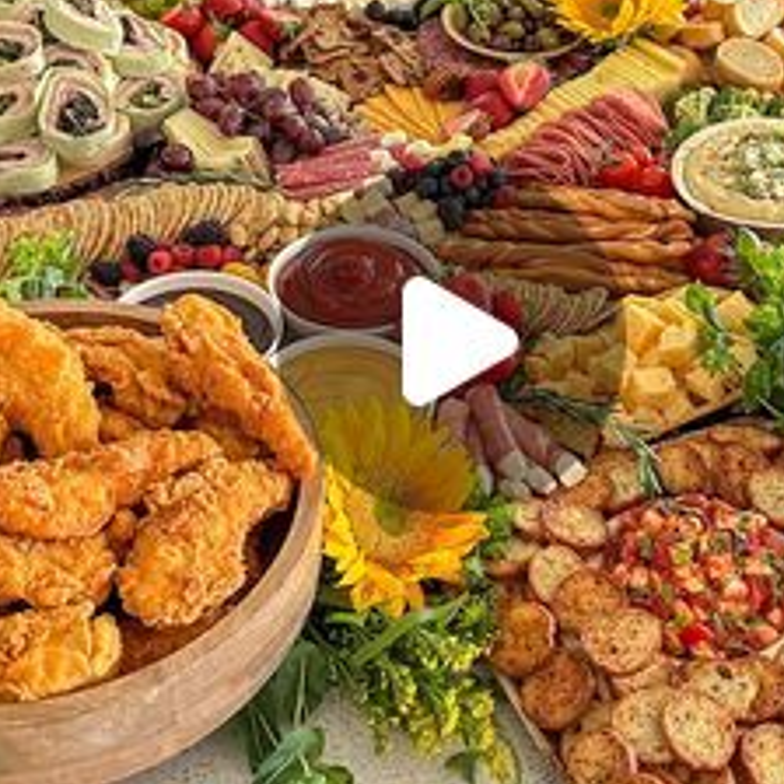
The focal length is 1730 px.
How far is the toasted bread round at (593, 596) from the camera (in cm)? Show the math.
Endpoints: (557, 621), (617, 588)
Physical size ≈ 4.9 cm
Size in pixels = √((617 − 557)² + (621 − 588)²) = 68 px
Depth = focal length × physical size / size in pixels = 1730 × 4.9 / 68 = 124.7 cm
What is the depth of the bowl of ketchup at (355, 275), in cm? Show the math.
Endpoints: (269, 275), (441, 275)
Physical size ≈ 15.5 cm
Size in pixels = 441 − 269 = 172 px
Depth = focal length × physical size / size in pixels = 1730 × 15.5 / 172 = 155.9 cm
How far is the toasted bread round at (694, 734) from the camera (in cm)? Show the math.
Endpoints: (698, 689), (698, 772)
Physical size ≈ 5.5 cm
Size in pixels = 772 − 689 = 83 px
Depth = focal length × physical size / size in pixels = 1730 × 5.5 / 83 = 114.6 cm
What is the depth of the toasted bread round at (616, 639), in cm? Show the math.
Endpoints: (579, 641), (662, 641)
Physical size ≈ 5.8 cm
Size in pixels = 662 − 579 = 83 px
Depth = focal length × physical size / size in pixels = 1730 × 5.8 / 83 = 120.9 cm
